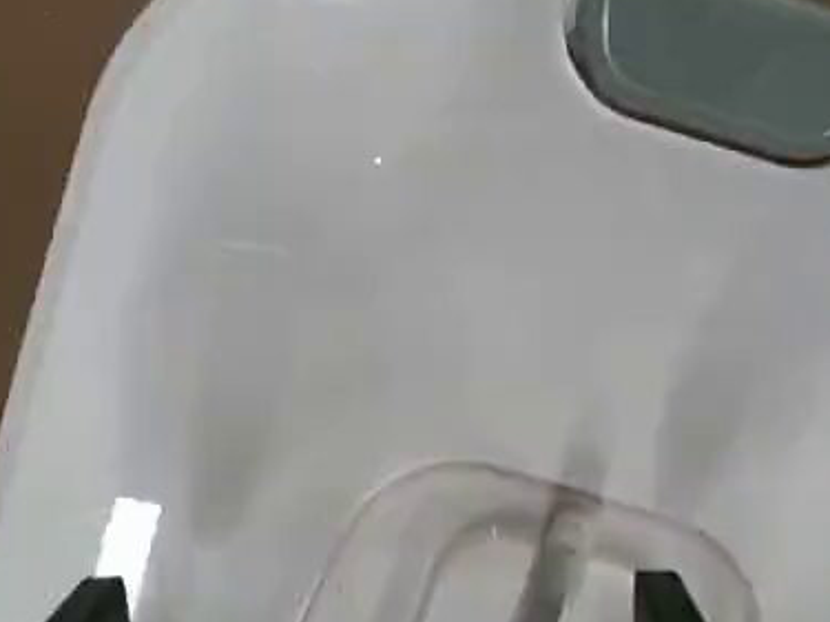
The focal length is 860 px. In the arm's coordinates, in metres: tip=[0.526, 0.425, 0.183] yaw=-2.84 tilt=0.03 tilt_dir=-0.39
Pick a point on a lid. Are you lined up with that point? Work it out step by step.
Lid: at (434, 251)
Spot straight below the gripper: (398, 530)
Offset right in the image ≈ 0.009 m
Offset up in the image ≈ 0.058 m
Image right, in the arm's axes = (cos(yaw), sin(yaw)) = (cos(-2.84), sin(-2.84)) = (-0.955, -0.297)
Image up, in the arm's axes = (-sin(yaw), cos(yaw)) = (0.297, -0.955)
Move = offset right × image right + offset up × image up = 0.009 × (-0.955, -0.297) + 0.058 × (0.297, -0.955) = (0.009, -0.058) m
New position = tip + move = (0.526, 0.425) + (0.009, -0.058) = (0.535, 0.367) m
Length of the move = √(0.009² + (-0.058)²) = 0.059 m
Lined up (within 0.02 m)? 0.059 ≥ 0.02, so no
